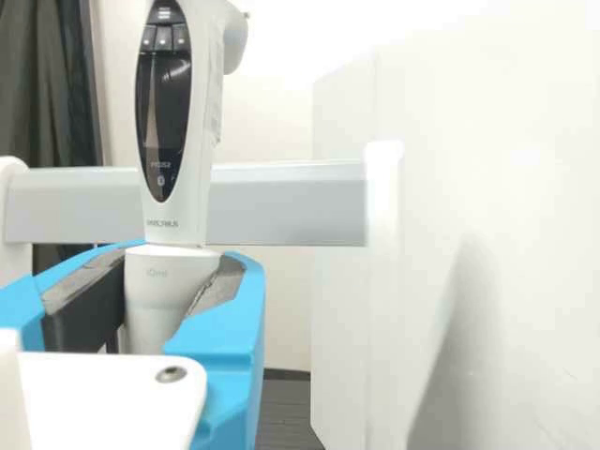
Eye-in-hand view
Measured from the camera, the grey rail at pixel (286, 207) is 24 cm away.
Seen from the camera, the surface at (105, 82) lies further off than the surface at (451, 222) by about 90 cm.
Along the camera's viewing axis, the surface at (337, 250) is 45 cm out.
